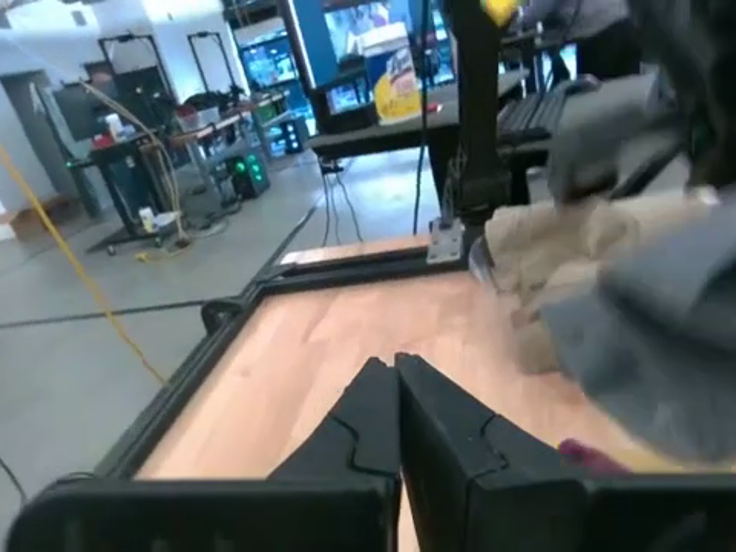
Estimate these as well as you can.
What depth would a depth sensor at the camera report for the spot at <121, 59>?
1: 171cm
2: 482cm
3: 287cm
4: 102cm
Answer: 2
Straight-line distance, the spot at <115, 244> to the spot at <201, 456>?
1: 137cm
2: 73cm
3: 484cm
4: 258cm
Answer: 3
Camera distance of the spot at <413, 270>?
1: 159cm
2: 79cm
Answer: 2
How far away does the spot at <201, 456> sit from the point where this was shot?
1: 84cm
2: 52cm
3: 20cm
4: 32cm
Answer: 2
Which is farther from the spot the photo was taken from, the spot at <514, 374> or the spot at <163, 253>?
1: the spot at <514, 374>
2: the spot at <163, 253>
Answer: 2
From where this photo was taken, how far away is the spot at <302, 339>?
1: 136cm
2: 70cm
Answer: 2
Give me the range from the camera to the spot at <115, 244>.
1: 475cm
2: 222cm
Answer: 1
